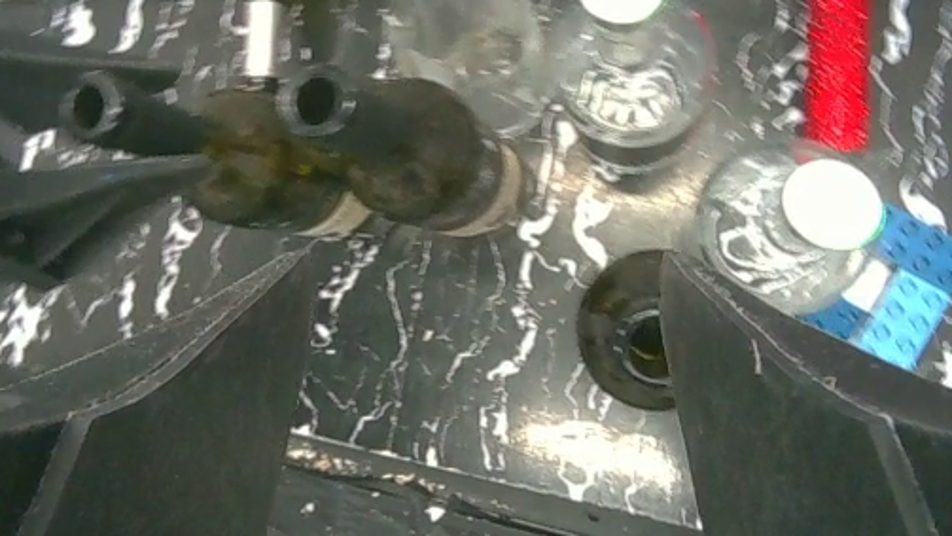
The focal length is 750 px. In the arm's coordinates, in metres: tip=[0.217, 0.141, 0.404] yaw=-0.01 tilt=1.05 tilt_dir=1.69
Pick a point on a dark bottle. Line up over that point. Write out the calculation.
Dark bottle: pixel (419, 160)
Where the gripper would land: (587, 290)
Error right in the image ≈ -0.075 m
Error up in the image ≈ 0.059 m
Image right, in the arm's axes = (cos(yaw), sin(yaw)) = (cos(-0.01), sin(-0.01)) = (1.000, -0.010)
Image up, in the arm's axes = (-sin(yaw), cos(yaw)) = (0.010, 1.000)
Move = error right × image right + error up × image up = -0.075 × (1.000, -0.010) + 0.059 × (0.010, 1.000) = (-0.074, 0.060) m
Goal = tip + move = (0.217, 0.141) + (-0.074, 0.060) = (0.143, 0.201) m
Length of the move = √((-0.074)² + 0.060²) = 0.095 m
Lined up before the move (within 0.02 m)? 0.095 ≥ 0.02, so no
